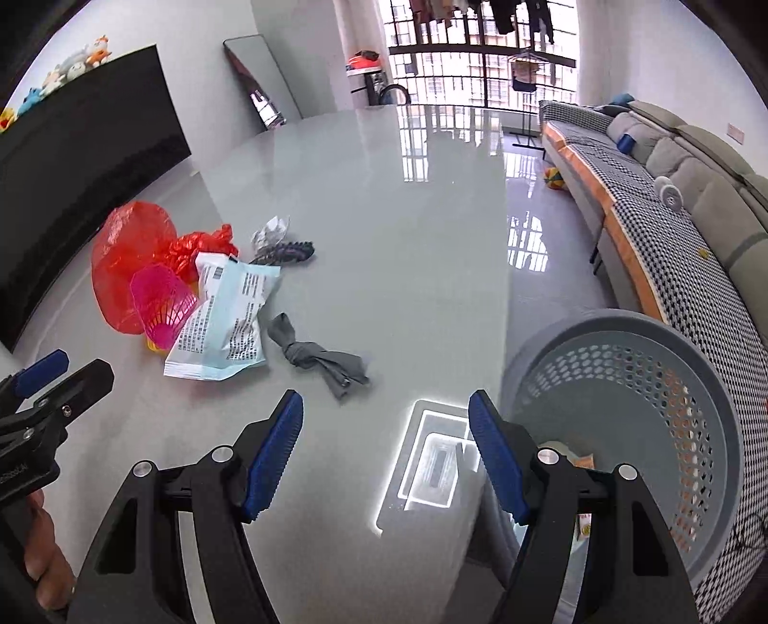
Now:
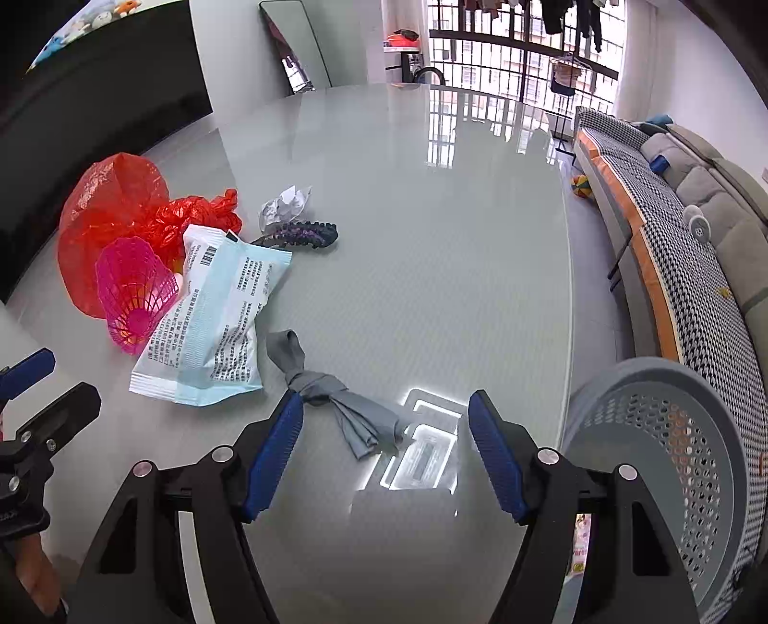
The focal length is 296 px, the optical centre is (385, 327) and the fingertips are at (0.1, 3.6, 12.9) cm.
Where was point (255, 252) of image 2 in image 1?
[252, 269]
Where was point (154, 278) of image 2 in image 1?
[175, 295]
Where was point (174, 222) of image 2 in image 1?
[185, 253]
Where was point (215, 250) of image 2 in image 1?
[222, 269]
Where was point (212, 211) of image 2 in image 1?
[214, 242]
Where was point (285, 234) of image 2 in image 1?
[274, 254]
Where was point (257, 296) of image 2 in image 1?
[257, 298]
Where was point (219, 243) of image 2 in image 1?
[224, 264]
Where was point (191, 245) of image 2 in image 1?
[203, 266]
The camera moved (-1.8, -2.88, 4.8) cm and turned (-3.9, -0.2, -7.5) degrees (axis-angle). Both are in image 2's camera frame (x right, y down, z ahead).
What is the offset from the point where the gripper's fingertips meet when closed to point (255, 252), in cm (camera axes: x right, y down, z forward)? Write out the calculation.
Match in image 1: (252, 269)
Lens distortion: too large to triangulate
Estimated depth ~ 16.0 cm
Right of the camera ~ -7.7 cm
Down from the camera ~ -4.5 cm
From the fingertips = (right, down, depth) - fingertips = (-7.7, -4.5, 16.0) - (0.1, 3.6, 12.9) = (-7.8, -8.1, 3.1) cm
Between the fingers? no
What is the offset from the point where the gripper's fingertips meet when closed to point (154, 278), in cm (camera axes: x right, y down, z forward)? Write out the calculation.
Match in image 1: (175, 295)
Lens distortion: too large to triangulate
Estimated depth ~ 13.5 cm
Right of the camera ~ -13.8 cm
Down from the camera ~ -3.0 cm
From the fingertips = (right, down, depth) - fingertips = (-13.8, -3.0, 13.5) - (0.1, 3.6, 12.9) = (-13.9, -6.6, 0.6) cm
Between the fingers? no
